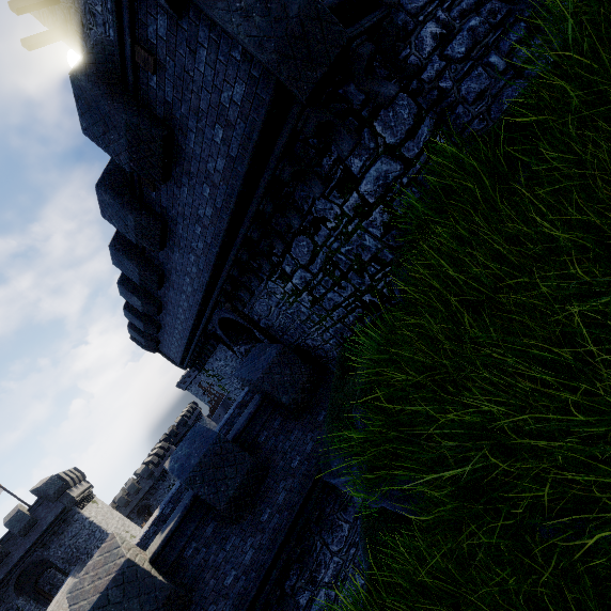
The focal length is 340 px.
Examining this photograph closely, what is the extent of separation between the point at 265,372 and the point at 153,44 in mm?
7573

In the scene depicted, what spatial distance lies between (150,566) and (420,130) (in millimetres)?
10158

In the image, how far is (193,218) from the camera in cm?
797

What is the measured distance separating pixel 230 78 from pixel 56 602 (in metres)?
31.0

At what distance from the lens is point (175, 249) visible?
9.68m

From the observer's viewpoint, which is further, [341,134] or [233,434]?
[233,434]

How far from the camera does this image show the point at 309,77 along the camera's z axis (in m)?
4.25

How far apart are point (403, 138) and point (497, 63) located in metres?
1.79

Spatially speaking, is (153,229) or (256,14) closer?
(256,14)

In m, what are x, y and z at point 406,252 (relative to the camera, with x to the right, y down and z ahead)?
(1.38, -0.72, 4.70)

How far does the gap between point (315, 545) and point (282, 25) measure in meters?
11.6

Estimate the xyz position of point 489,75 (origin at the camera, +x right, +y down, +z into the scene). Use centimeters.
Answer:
(272, -341, 504)

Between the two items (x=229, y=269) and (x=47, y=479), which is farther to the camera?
(x=47, y=479)

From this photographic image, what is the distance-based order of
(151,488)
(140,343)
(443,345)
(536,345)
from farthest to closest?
(151,488)
(140,343)
(443,345)
(536,345)

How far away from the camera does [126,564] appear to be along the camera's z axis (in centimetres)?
723

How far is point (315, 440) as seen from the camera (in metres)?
10.2

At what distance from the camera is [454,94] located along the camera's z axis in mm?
5168

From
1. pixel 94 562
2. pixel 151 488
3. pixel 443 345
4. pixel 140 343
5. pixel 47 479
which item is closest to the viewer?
pixel 443 345

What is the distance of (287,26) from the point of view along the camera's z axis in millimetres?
4009

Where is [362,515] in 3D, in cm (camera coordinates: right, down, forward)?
(111, 411, 673)

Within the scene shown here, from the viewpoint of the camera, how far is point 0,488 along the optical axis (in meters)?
29.9

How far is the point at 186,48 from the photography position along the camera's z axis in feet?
15.7

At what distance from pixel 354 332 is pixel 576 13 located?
668 centimetres
